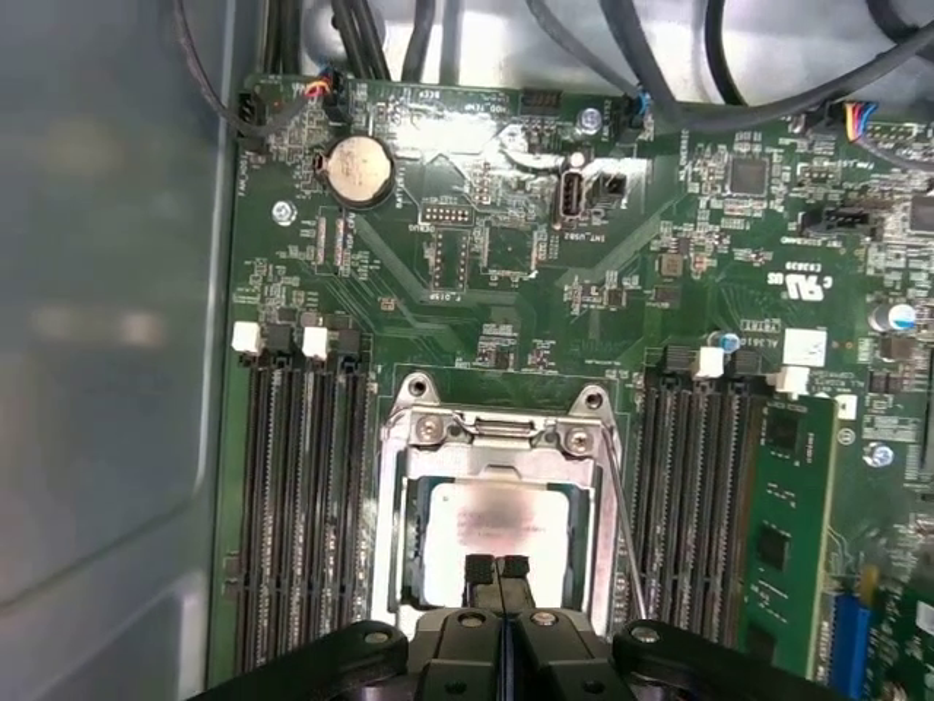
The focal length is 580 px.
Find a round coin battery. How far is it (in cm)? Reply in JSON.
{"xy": [356, 170], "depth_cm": 17.7}
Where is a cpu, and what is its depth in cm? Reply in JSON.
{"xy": [496, 516], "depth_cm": 17.7}
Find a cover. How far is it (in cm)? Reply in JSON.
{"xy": [504, 430], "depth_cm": 17.8}
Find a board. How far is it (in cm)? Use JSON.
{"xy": [482, 279], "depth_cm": 18.3}
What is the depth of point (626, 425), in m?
0.183
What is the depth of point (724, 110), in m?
0.177
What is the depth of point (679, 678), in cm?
10.0
